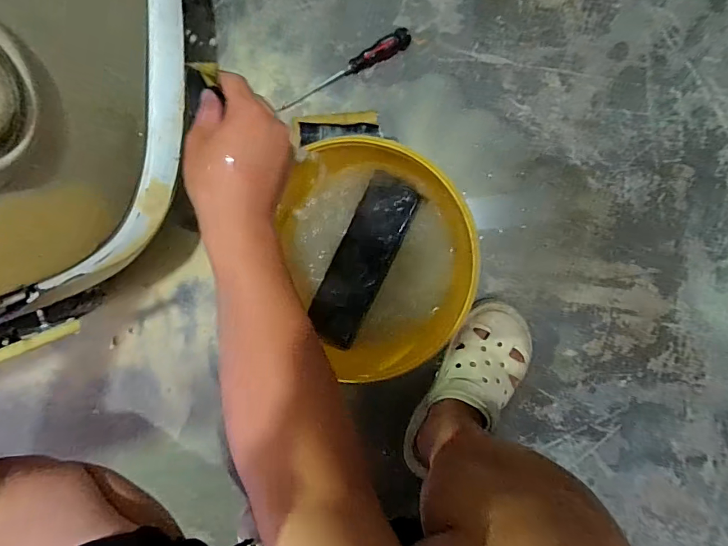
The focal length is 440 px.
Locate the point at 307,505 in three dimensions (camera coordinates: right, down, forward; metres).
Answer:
(-0.040, 0.164, 0.314)

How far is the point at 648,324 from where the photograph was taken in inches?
25.93

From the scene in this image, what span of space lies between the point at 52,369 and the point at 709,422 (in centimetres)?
106.7

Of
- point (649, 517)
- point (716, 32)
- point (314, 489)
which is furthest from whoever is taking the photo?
point (649, 517)

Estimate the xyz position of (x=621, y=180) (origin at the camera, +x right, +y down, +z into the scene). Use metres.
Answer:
(0.387, -0.139, 0.648)

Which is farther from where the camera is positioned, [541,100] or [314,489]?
[541,100]

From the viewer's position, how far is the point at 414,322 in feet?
1.813

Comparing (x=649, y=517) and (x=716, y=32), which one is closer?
(x=716, y=32)

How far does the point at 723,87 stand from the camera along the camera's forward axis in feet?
1.972

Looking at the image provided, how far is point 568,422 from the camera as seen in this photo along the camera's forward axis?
2.264 ft

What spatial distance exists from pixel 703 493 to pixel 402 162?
2.238ft

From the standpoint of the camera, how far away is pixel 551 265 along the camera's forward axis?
676 mm

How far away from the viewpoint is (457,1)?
2.134ft

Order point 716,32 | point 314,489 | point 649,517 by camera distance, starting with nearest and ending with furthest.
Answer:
point 314,489
point 716,32
point 649,517

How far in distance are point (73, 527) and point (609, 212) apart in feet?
2.638

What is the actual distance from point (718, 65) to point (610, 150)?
17.7 centimetres

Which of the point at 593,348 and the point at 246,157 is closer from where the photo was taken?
the point at 246,157

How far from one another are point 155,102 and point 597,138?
608 millimetres

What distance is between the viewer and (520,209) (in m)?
0.670

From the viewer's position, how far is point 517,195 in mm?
672

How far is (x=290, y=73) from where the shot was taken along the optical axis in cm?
69.7

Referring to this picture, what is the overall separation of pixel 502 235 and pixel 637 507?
47.9 centimetres

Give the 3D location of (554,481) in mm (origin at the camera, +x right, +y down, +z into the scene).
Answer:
(151, 164, 349)
